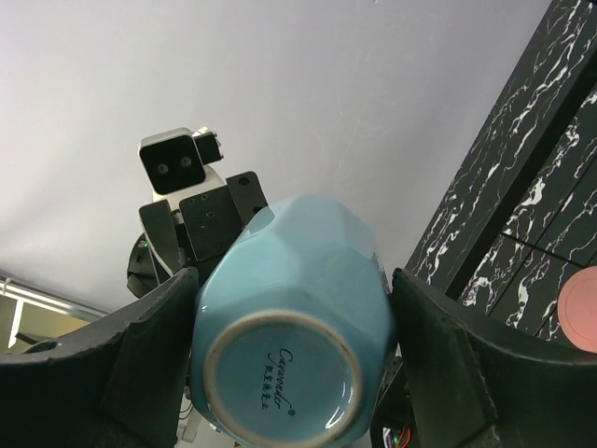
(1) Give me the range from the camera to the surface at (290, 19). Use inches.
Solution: It's about 25.9 in away.
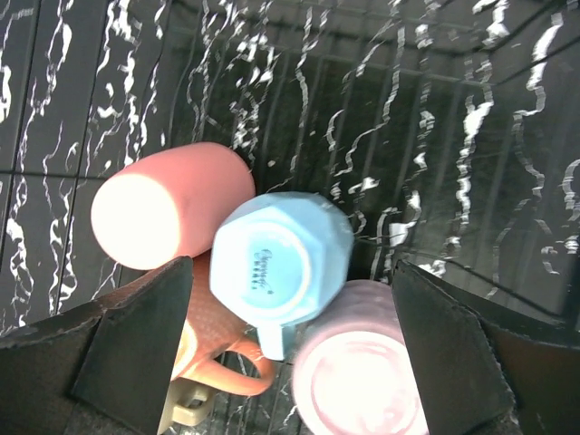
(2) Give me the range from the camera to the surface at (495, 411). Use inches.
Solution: It's about 2.9 in away.
